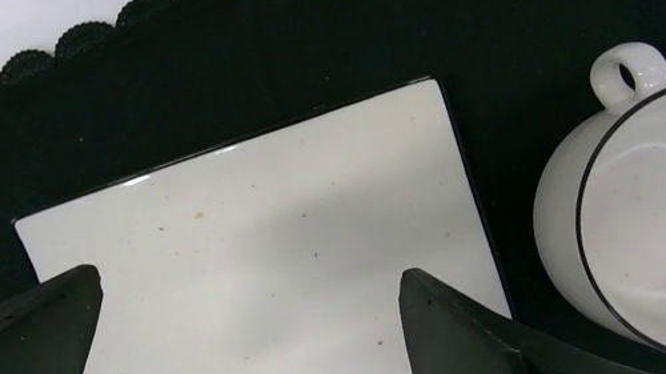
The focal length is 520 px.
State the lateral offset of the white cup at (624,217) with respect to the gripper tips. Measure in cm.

16.6 cm to the right.

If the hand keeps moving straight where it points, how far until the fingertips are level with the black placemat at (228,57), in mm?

Approx. 145 mm.

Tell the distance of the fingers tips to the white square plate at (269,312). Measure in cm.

Approx. 10.8 cm.

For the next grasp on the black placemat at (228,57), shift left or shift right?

Left.

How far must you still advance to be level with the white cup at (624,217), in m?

Approx. 0.068 m.

